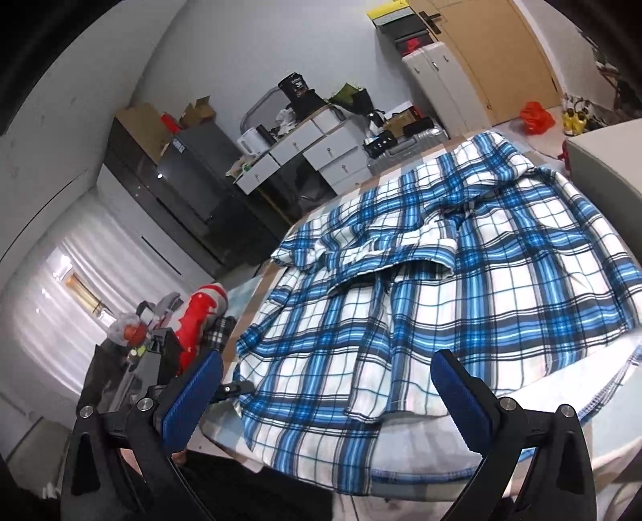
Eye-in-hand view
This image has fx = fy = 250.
What distance separates the point at x=281, y=156 from the camera? In inches, please. Answer in JSON.

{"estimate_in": 57.6}

Give an estimate of the distance between the point at x=334, y=465 and the point at x=439, y=210. In inches, please. Answer in JSON.

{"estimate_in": 12.3}

distance the point at x=271, y=207 and the point at x=160, y=224
In inches, please. Answer in JSON.

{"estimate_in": 57.3}

For this image, determine the depth of the point at x=160, y=224. In inches, please. Answer in JSON.

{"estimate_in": 89.3}

What's the camera's distance to the point at x=334, y=465? In inches, please. Answer in JSON.

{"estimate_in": 6.7}

i need the depth for the point at x=439, y=210
In inches, please. Answer in JSON.

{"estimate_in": 11.5}

camera to the point at x=381, y=448 distance pls
In inches, please. Answer in JSON.

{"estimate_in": 6.4}

I'd like the distance from the camera to the point at x=397, y=364. In inches, please. Answer in JSON.

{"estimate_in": 7.2}

